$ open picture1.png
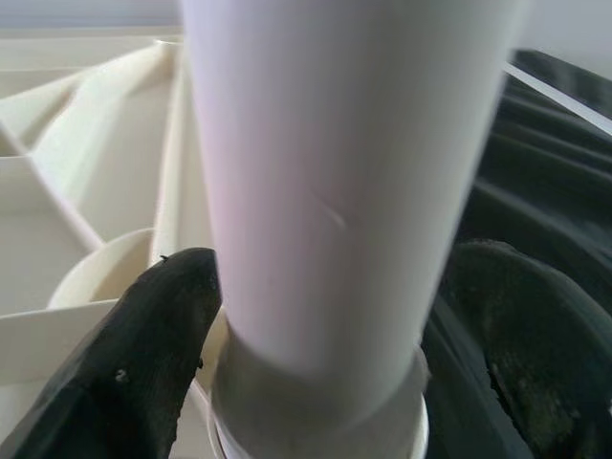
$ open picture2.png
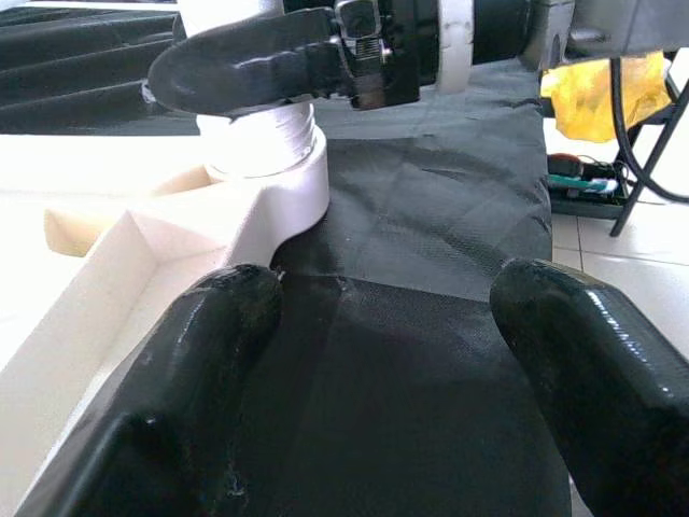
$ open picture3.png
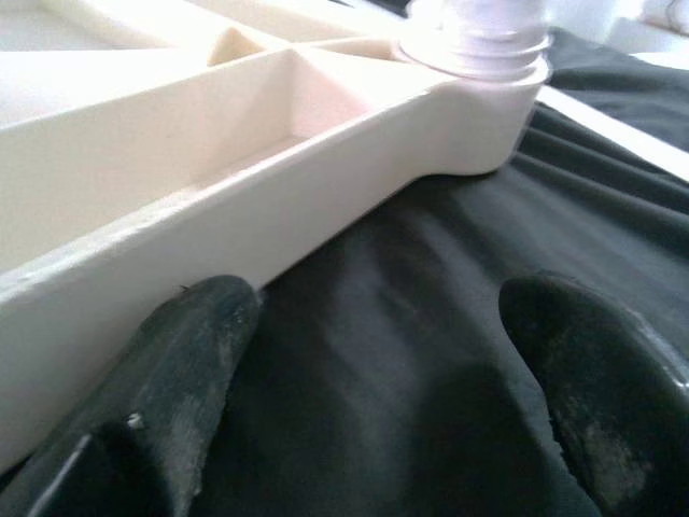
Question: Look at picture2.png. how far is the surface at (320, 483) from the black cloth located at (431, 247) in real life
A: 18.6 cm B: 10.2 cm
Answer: B

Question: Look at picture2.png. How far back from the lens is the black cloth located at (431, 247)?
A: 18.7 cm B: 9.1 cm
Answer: A

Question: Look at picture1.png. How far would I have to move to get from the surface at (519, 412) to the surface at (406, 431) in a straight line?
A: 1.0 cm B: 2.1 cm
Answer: B

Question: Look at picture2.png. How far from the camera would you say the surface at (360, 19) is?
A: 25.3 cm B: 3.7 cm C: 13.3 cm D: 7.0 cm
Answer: C

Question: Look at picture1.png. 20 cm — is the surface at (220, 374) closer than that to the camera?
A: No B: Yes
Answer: B

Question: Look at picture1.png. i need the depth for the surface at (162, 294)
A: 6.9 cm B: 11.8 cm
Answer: A

